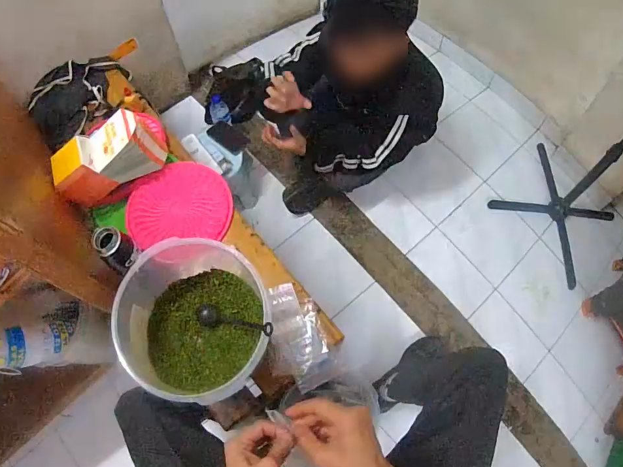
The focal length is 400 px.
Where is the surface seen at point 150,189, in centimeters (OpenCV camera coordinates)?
(-37.7, -10.9, 89.4)

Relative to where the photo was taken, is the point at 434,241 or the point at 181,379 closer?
the point at 181,379

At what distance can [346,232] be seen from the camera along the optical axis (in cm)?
139.4

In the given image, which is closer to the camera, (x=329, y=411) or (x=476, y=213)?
(x=329, y=411)

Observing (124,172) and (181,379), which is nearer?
(181,379)

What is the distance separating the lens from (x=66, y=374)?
1.012m

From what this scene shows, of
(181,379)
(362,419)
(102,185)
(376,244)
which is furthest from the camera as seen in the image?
(376,244)

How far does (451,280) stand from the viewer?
1.308 m

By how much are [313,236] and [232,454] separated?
101.4 cm

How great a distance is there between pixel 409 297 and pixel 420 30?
133.6 centimetres

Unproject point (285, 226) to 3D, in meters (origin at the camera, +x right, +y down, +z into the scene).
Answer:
(-0.090, -0.026, 1.396)

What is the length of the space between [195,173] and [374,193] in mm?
781

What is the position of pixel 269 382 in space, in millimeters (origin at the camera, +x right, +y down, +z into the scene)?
(-81, 290, 748)

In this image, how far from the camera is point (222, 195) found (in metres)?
0.884

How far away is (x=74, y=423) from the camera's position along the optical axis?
1019 mm

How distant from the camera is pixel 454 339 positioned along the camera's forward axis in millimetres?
1197

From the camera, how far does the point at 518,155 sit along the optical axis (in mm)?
1532

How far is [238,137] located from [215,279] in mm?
889

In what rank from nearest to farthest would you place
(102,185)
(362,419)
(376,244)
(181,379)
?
(362,419) → (181,379) → (102,185) → (376,244)

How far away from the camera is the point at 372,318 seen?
4.043 feet

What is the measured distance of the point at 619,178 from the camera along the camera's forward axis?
138.7 cm

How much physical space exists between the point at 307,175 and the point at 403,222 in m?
0.399

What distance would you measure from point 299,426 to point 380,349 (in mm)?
762
